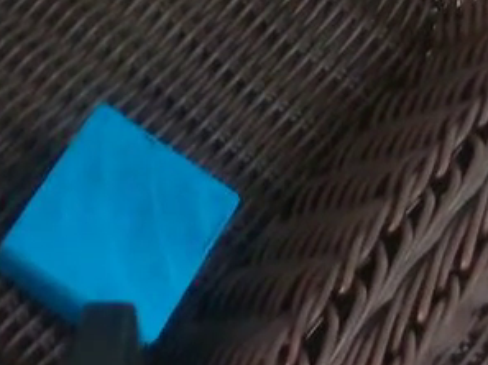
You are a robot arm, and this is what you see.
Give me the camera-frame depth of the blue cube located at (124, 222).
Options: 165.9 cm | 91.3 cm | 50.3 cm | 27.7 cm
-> 27.7 cm
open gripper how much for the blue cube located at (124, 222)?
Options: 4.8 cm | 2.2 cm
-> 4.8 cm
